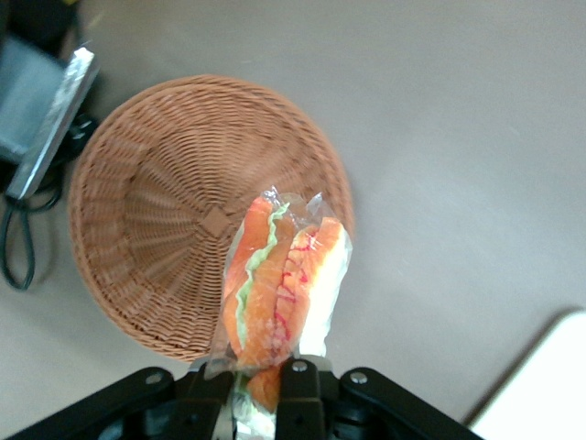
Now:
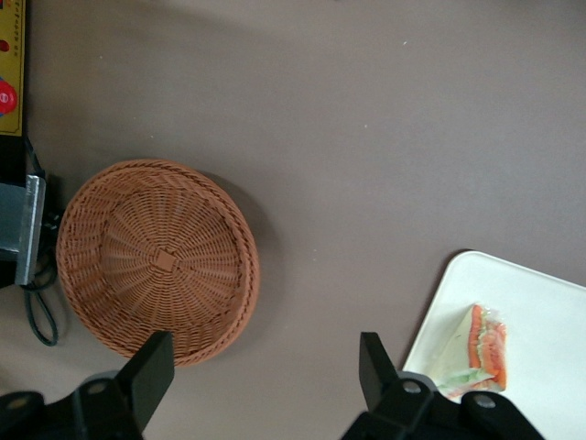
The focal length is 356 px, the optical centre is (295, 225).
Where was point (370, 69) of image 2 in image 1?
[544, 64]
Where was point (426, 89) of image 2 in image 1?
out of view
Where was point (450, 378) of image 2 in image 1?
out of view
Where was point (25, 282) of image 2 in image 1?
[21, 195]
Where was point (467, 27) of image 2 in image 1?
out of view
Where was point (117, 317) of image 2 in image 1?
[126, 277]
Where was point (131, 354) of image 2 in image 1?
[133, 330]
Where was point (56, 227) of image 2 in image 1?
[82, 137]
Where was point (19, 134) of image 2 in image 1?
[70, 2]
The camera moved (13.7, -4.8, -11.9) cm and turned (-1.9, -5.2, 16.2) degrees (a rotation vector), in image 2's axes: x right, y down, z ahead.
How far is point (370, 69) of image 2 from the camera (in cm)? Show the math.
Same point in image 1: (544, 64)
Lens distortion: small
Without the rotation = (544, 64) rotated by (1.9, 5.2, -16.2) degrees = (537, -35)
Disparity in x = 537 - 370 = 167 px
Pixels from centre = 537 - 295 = 242 px
Depth = (focal length * move right - pixels from centre * move ahead) / disparity = (356 * 13.7 - 242 * (-11.9)) / 167 = (4877.2 - (-2879.8)) / 167 = 7757 / 167 = 46.4 cm
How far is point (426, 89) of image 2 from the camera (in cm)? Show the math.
Same point in image 1: out of view, so can't triangulate
Depth by eye ~ 45.7 cm
